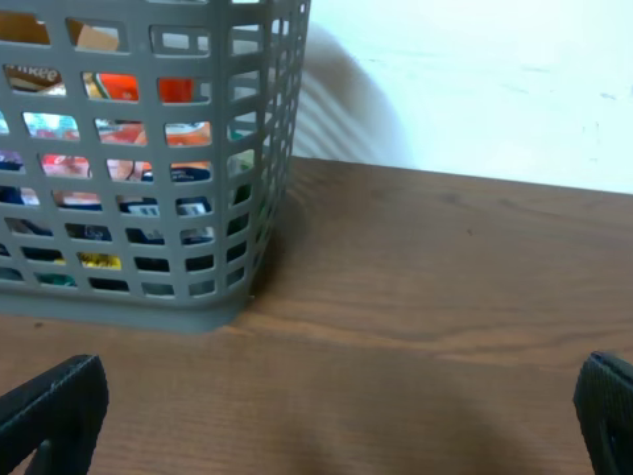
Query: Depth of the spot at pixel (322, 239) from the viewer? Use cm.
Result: 45.1 cm.
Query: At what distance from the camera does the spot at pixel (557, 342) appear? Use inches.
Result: 13.2 in.
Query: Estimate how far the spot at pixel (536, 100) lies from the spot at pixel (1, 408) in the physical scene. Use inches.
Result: 24.0 in.
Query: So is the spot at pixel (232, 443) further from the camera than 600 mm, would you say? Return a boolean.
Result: False
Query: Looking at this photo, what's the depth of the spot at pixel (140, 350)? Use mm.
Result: 319 mm.
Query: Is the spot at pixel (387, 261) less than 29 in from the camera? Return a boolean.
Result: True
